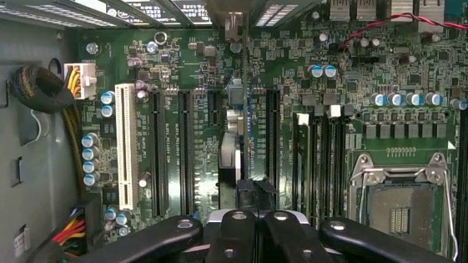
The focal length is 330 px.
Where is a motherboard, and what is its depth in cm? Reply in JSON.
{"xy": [299, 108], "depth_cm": 23.5}
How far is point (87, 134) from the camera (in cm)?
22.8
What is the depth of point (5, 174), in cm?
16.6
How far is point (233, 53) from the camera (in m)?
0.232
